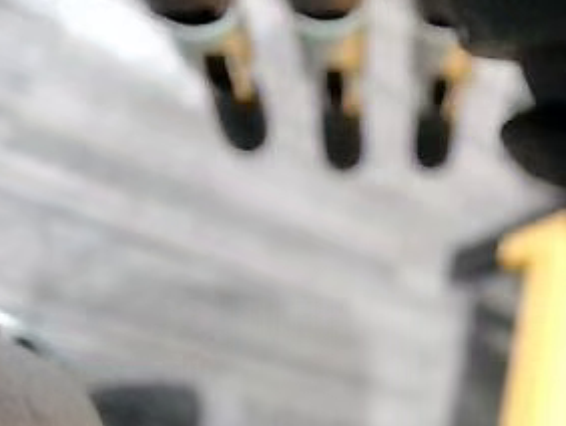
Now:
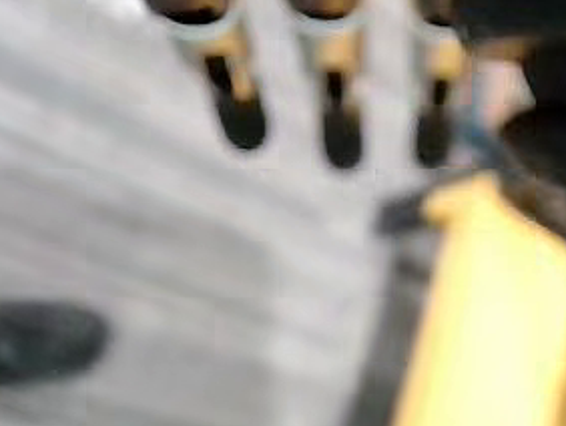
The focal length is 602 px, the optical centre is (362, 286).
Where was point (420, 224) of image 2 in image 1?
[497, 268]
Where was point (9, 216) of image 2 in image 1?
[106, 303]
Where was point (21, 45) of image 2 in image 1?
[107, 142]
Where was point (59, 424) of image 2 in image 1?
out of view
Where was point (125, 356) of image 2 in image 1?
out of view
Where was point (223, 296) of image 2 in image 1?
[309, 361]
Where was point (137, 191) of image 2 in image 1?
[220, 267]
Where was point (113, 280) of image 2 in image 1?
[204, 355]
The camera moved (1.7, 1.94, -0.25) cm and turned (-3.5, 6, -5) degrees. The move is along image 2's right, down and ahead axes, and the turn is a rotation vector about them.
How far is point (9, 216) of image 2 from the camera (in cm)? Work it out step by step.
Match in image 1: (106, 303)
Lens distortion: small
With the camera's turn undone = (106, 303) rotated by (3.5, -6, 5) degrees = (29, 240)
Shift in y = 240 - 216 = 24 px
Pixels from centre = 240 - 286 = -46 px
Depth = (focal length * move down - pixels from centre * move ahead) / shift = (602 * 1.94 - (-46) * (-0.25)) / 24 = (1167.88 - 11.5) / 24 = 1156.38 / 24 = 48.2 cm
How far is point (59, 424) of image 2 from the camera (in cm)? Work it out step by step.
Match in image 1: out of view, so can't triangulate
Depth ~ 48.9 cm
